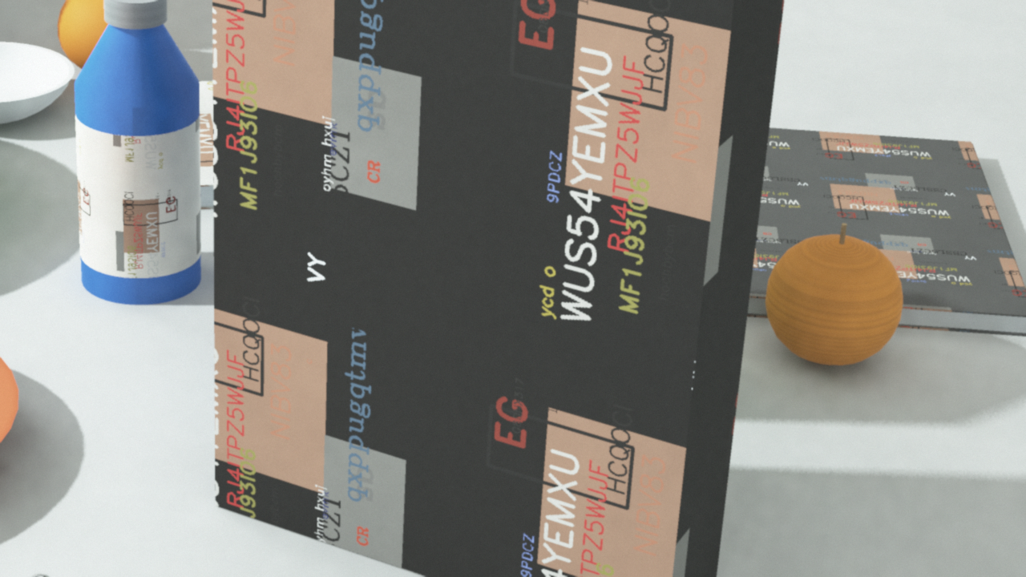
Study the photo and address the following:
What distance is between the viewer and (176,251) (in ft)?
3.563

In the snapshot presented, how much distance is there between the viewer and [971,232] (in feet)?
3.926

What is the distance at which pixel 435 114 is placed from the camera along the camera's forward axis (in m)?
0.802

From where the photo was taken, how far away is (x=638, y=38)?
75.2 centimetres

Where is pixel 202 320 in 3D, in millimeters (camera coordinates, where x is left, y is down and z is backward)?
(153, 16, -1080)

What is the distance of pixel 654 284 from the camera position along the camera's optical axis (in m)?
0.788

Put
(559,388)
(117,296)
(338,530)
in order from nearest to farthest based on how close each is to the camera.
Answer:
(559,388), (338,530), (117,296)

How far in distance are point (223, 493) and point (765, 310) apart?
32.5 centimetres

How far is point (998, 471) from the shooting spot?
992mm

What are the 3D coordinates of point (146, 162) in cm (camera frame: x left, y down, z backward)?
(17.7, -6.1, -105.6)

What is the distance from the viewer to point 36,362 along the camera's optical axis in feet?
3.386

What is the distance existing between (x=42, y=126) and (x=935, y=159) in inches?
20.65

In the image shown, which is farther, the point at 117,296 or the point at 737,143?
the point at 117,296

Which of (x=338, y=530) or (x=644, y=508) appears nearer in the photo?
(x=644, y=508)

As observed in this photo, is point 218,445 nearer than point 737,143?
No

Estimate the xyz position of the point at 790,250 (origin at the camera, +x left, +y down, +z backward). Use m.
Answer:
(-0.135, -0.019, -1.066)

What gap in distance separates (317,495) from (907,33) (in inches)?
29.83

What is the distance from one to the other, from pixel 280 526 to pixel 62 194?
356mm

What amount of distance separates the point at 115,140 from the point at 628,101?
36.8 centimetres

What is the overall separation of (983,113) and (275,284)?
2.173 ft

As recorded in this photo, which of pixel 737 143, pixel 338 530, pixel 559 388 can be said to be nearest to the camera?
pixel 737 143

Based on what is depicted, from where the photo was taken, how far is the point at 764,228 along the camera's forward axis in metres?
1.185

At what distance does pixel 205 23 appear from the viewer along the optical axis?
145.5 cm
